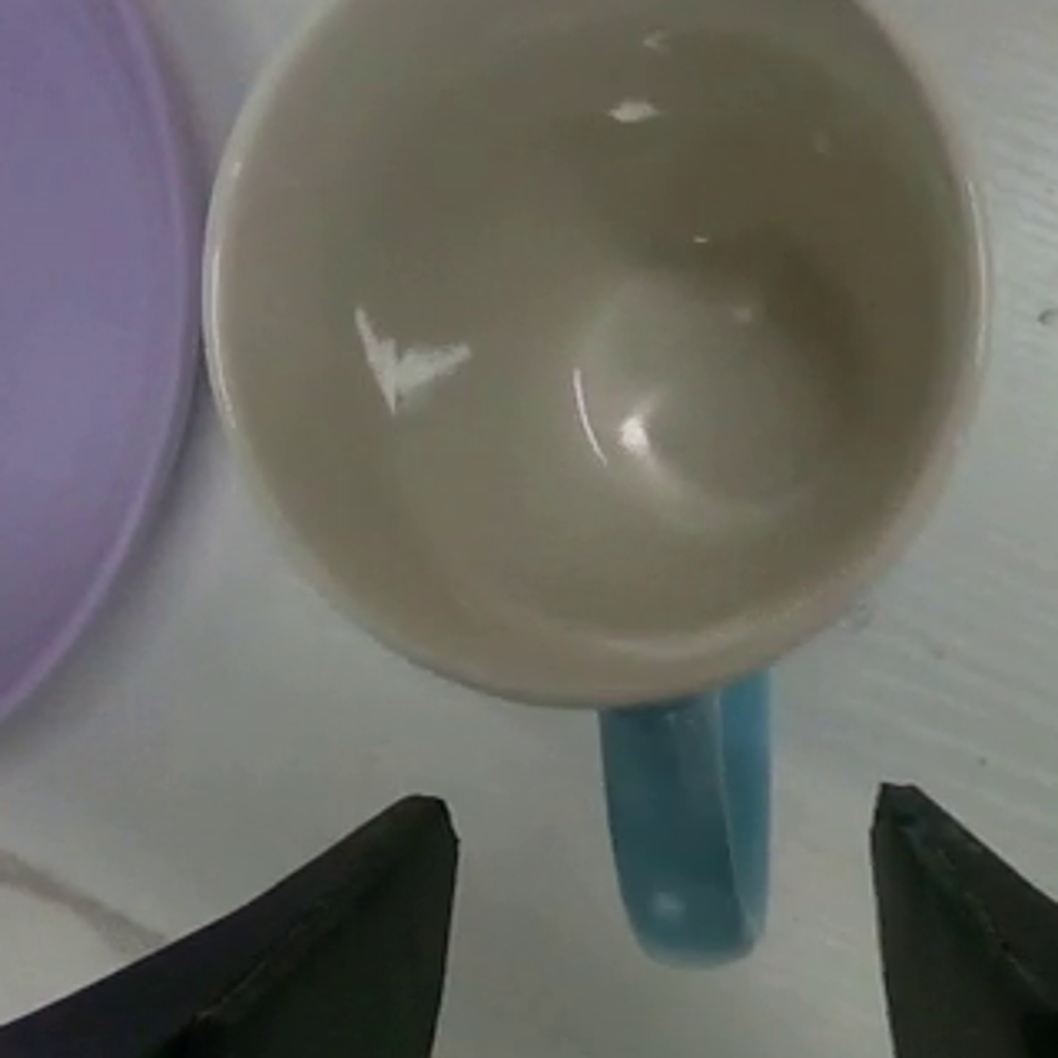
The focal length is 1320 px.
Query: How wide does the mug located at x=572, y=61 measure in mm? Tell me briefly.
Result: 79 mm or so.
Query: Depth reading at the mug located at x=572, y=61 in mm? Answer in a sentence.
Result: That's 143 mm.
